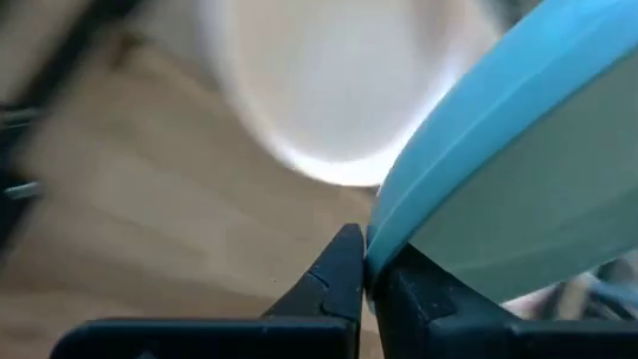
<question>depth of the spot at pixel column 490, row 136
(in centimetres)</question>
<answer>6.2cm</answer>
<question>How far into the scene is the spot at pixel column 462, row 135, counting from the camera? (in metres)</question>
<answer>0.066m</answer>
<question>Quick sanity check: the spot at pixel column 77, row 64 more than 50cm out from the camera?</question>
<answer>No</answer>
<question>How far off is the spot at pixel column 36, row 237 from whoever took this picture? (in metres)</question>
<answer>0.299m</answer>
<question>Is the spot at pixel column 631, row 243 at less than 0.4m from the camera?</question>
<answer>Yes</answer>
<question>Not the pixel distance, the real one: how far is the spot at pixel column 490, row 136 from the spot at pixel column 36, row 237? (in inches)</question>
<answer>13.5in</answer>
